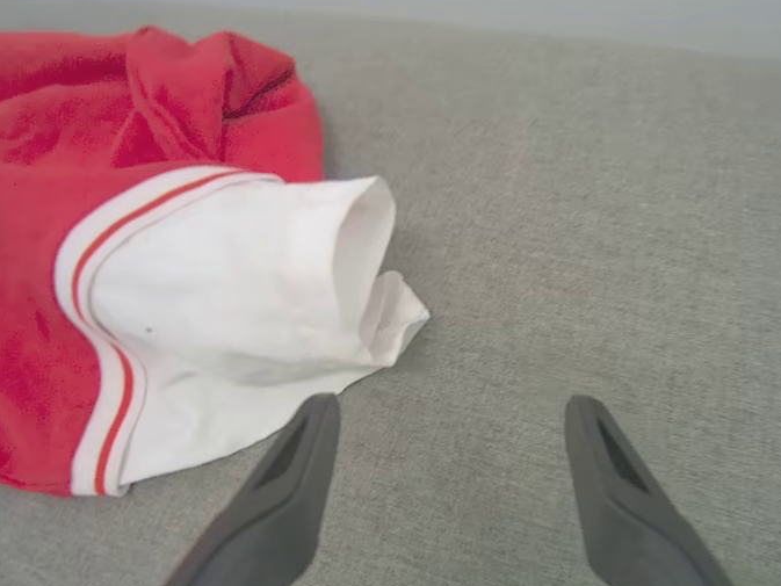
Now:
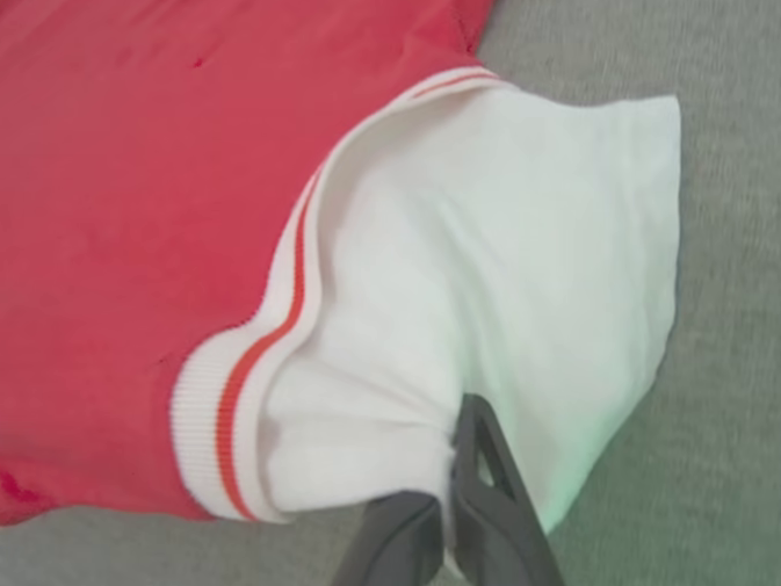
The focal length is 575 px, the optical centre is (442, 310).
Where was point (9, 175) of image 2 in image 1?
hidden
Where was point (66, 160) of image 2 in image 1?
hidden
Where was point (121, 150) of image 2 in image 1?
hidden
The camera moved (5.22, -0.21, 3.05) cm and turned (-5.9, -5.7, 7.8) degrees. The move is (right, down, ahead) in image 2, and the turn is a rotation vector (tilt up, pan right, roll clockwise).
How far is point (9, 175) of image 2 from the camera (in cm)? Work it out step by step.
In image 1: hidden, so can't triangulate
Depth by eye ≈ 21.8 cm
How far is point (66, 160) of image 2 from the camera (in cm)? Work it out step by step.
In image 1: hidden, so can't triangulate
Depth by eye ≈ 21.3 cm
